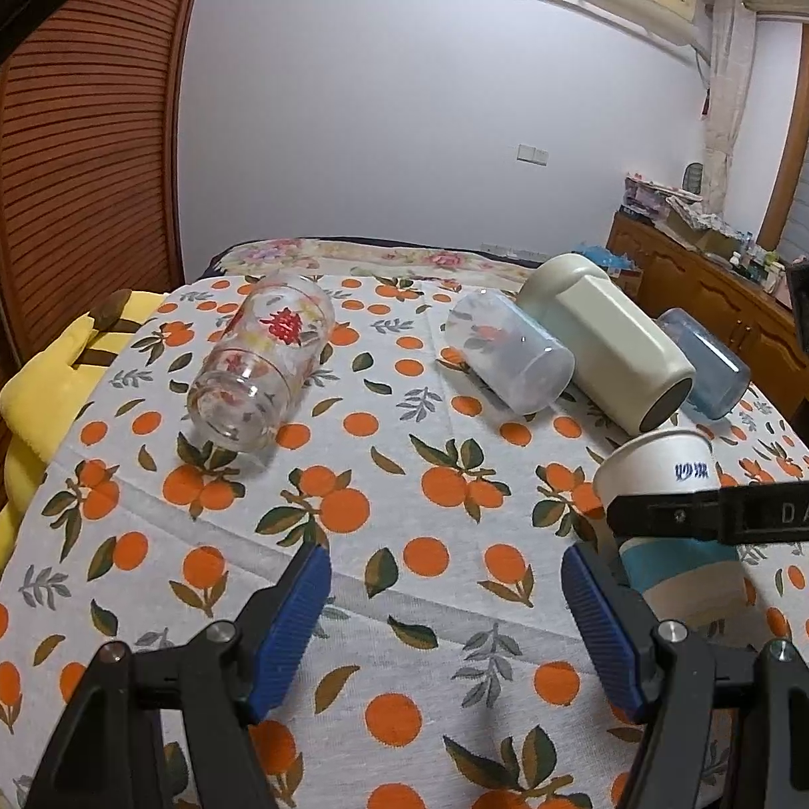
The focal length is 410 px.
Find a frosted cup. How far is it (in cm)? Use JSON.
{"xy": [505, 347], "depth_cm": 25.1}
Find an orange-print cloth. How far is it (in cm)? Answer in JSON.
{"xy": [446, 723], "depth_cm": 12.7}
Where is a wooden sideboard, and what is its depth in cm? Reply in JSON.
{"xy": [724, 302], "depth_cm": 135.0}
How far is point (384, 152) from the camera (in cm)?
162.8
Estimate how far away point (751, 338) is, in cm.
123.4
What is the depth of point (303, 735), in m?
0.112
